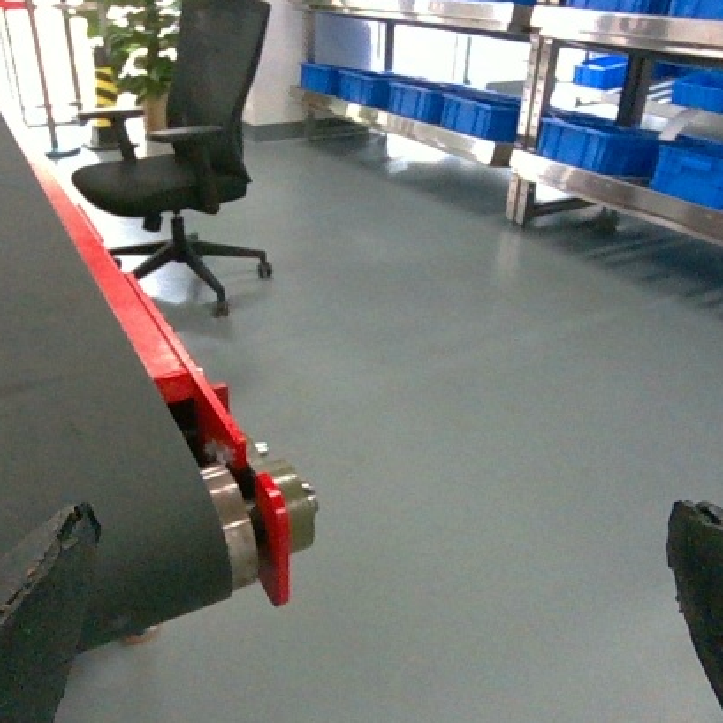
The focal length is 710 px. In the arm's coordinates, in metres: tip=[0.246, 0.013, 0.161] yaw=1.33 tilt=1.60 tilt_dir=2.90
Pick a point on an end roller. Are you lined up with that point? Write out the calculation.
End roller: at (251, 527)
Spot straight below the gripper: below the picture
Gap right in the picture ≈ -0.049 m
Gap up in the picture ≈ 0.274 m
Picture right, in the arm's axes = (cos(yaw), sin(yaw)) = (cos(1.33), sin(1.33)) = (0.238, 0.971)
Picture up, in the arm's axes = (-sin(yaw), cos(yaw)) = (-0.971, 0.238)
Move = gap right × picture right + gap up × picture up = -0.049 × (0.238, 0.971) + 0.274 × (-0.971, 0.238) = (-0.278, 0.018) m
Target = tip + move = (0.246, 0.013) + (-0.278, 0.018) = (-0.032, 0.031) m
Length of the move = √((-0.278)² + 0.018²) = 0.279 m
Lined up (within 0.02 m)? 0.279 ≥ 0.02, so no
